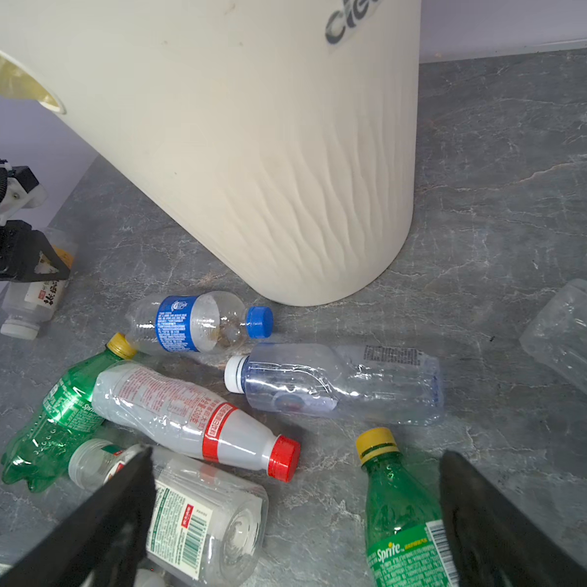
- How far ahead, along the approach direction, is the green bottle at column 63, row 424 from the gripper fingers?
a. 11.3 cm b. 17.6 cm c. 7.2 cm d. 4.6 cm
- b
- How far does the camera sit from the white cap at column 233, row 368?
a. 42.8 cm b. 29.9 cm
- b
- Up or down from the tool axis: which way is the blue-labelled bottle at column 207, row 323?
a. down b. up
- a
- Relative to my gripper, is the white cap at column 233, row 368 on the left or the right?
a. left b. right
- a
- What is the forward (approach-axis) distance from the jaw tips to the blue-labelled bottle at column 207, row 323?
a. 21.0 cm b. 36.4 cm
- a
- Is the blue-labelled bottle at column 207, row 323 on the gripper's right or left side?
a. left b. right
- a
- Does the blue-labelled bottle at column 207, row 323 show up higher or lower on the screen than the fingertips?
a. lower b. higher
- b
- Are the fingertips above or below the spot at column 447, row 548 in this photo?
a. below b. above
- b
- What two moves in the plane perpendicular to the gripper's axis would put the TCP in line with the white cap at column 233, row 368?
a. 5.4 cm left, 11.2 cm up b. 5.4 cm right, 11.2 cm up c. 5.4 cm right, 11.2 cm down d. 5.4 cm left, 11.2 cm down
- d
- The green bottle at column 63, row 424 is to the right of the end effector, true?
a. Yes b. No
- b
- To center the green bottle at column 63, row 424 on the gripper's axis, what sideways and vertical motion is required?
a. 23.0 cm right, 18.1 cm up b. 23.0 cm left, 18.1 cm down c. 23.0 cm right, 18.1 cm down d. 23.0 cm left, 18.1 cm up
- b
